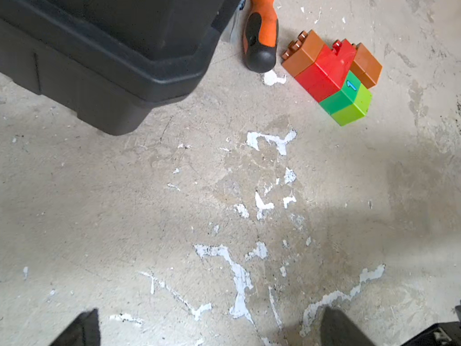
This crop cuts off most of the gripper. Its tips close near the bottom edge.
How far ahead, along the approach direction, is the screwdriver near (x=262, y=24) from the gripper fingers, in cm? 24
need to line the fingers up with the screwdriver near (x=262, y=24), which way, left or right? right
